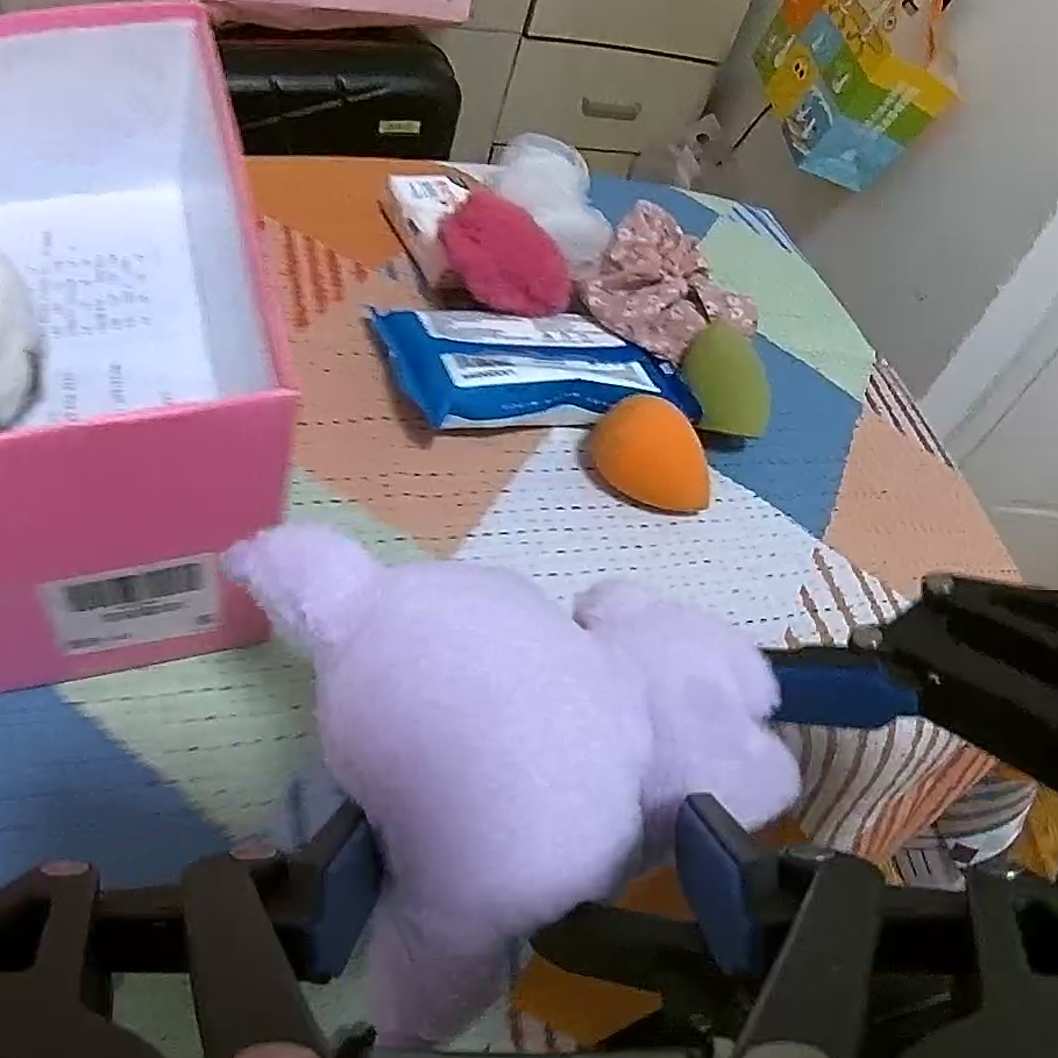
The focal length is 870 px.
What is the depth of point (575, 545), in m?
0.329
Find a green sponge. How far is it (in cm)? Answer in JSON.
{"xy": [725, 374], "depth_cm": 36.0}
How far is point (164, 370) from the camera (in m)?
0.321
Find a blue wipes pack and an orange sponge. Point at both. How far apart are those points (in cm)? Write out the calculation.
Blue wipes pack: pixel (467, 368), depth ≈ 32.7 cm
Orange sponge: pixel (647, 452), depth ≈ 33.2 cm
Gap across the image ≈ 7.7 cm
Depth gap = 33.2 - 32.7 = 0.5 cm
Total distance = sqrt(gap across the image^2 + depth gap^2) = sqrt(7.7^2 + 0.5^2) = 7.7 cm
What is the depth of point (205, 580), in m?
0.228
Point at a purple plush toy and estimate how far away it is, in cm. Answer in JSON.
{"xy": [518, 752], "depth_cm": 14.9}
